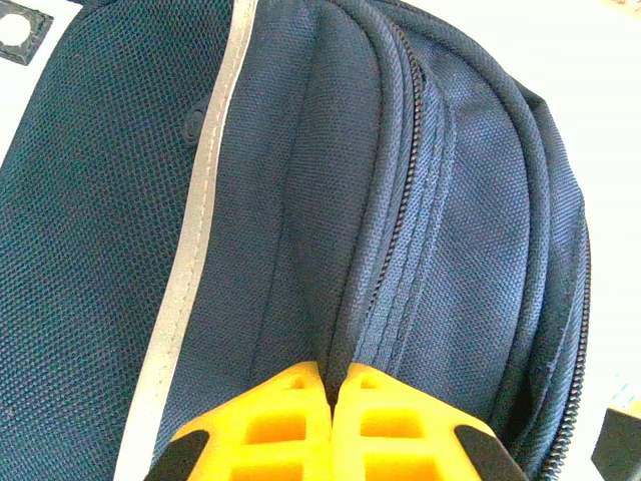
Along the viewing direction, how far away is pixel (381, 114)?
87 mm.

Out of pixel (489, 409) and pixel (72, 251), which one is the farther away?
Pixel (72, 251).

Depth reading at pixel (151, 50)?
127 mm.

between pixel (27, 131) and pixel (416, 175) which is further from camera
Pixel (27, 131).

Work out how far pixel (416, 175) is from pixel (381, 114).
16 mm.

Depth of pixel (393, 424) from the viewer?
72 mm.

